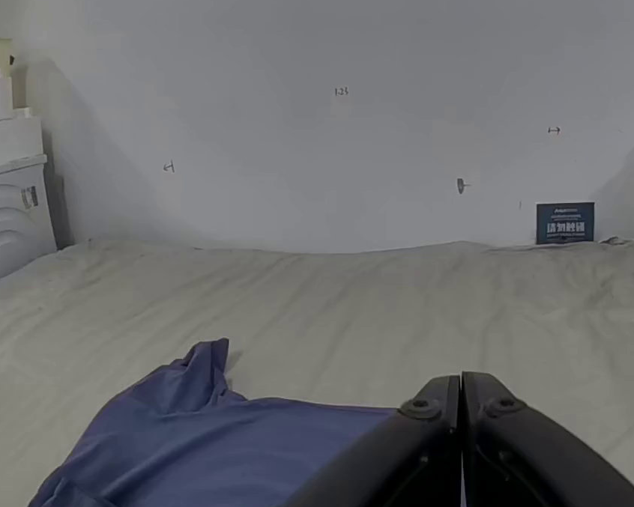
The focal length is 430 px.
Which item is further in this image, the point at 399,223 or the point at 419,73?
the point at 399,223

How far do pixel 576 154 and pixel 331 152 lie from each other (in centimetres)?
71.5

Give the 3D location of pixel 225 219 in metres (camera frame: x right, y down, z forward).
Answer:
(-0.309, -0.104, 1.427)

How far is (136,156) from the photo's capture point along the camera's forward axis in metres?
1.489

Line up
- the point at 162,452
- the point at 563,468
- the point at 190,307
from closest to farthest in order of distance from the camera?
the point at 563,468 → the point at 162,452 → the point at 190,307

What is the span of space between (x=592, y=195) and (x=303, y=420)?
99.7 cm

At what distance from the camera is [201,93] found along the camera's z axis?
1.324 metres

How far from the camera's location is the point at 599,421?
42.5cm

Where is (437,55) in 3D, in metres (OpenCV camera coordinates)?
(0.307, -0.544, 1.050)

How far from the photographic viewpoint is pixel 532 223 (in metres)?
1.104

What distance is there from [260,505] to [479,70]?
43.29 inches

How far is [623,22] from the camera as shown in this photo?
82.8cm

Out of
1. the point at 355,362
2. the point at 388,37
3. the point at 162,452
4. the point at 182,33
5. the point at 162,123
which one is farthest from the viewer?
the point at 162,123

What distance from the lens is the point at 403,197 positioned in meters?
1.206

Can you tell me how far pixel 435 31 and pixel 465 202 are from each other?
0.499 meters

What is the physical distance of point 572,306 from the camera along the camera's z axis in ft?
2.288

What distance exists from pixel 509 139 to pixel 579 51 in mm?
330

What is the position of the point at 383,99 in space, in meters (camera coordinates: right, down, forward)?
(0.173, -0.433, 1.139)

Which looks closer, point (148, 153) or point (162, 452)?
point (162, 452)

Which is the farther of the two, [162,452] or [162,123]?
[162,123]

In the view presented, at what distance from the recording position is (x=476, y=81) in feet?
3.395

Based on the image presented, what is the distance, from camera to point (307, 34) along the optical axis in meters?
1.153

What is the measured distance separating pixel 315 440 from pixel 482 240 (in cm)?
85.7
